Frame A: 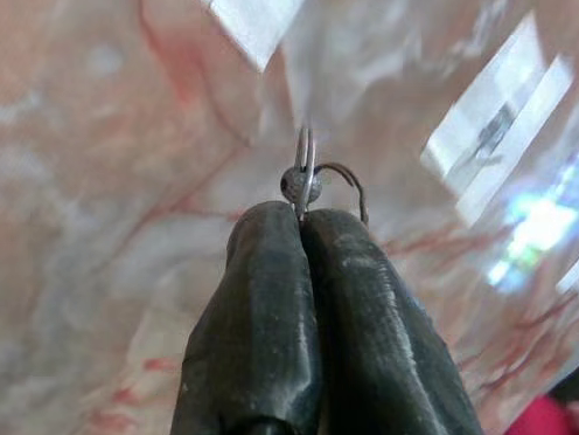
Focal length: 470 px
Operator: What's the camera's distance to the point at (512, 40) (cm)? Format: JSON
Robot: {"estimate_cm": 26.1}
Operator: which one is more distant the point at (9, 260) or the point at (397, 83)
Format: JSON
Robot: {"estimate": "point at (397, 83)"}
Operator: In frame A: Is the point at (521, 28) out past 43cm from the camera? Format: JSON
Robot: {"estimate": false}
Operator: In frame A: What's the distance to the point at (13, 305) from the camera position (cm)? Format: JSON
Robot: {"estimate_cm": 18.1}
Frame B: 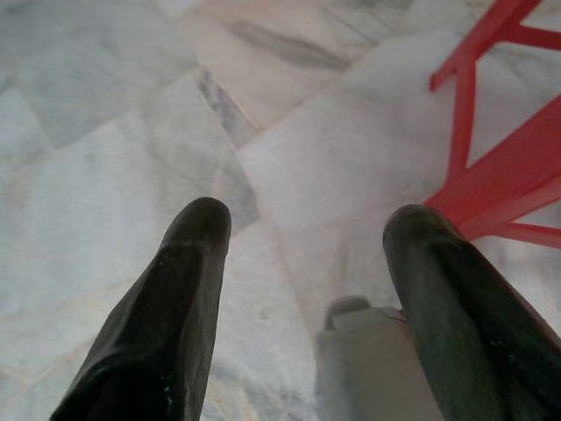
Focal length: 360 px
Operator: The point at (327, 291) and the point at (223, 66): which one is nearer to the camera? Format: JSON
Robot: {"estimate": "point at (327, 291)"}
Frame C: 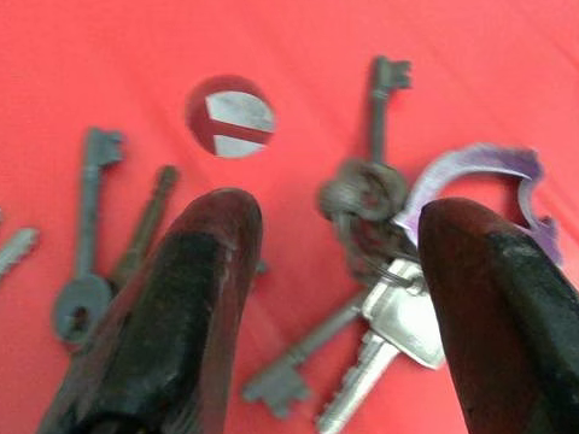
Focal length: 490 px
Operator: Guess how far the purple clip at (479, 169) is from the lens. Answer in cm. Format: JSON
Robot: {"estimate_cm": 14.6}
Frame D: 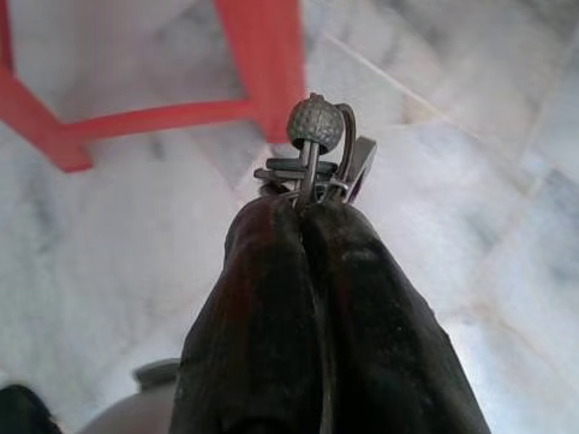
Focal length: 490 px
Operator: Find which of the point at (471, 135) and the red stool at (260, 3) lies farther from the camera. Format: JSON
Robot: {"estimate": "point at (471, 135)"}
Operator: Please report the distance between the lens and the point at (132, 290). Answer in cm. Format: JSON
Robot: {"estimate_cm": 61.3}
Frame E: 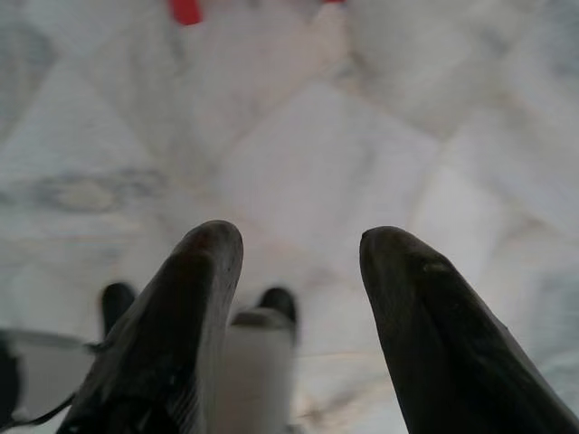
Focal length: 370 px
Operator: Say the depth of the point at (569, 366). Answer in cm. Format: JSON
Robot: {"estimate_cm": 57.7}
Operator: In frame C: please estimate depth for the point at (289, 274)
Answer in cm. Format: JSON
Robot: {"estimate_cm": 13.7}
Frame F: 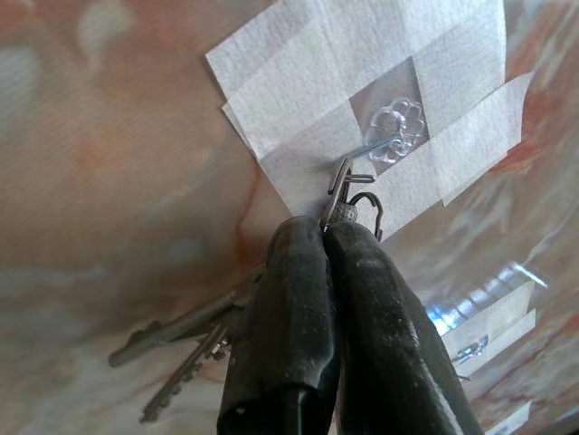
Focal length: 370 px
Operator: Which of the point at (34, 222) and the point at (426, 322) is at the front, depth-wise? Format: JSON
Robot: {"estimate": "point at (426, 322)"}
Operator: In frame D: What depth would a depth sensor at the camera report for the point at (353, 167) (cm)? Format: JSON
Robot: {"estimate_cm": 10.7}
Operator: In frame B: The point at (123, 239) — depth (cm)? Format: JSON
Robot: {"estimate_cm": 60.4}
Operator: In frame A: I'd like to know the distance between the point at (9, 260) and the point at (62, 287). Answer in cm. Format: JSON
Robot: {"estimate_cm": 2.5}
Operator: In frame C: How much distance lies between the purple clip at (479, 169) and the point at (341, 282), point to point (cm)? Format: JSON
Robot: {"estimate_cm": 5.6}
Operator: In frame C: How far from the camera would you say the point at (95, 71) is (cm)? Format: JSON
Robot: {"estimate_cm": 16.0}
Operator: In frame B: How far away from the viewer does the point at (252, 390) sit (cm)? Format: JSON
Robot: {"estimate_cm": 52.5}
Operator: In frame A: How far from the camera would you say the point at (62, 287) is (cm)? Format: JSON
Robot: {"estimate_cm": 19.0}
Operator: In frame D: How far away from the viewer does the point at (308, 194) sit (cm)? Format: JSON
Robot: {"estimate_cm": 9.3}
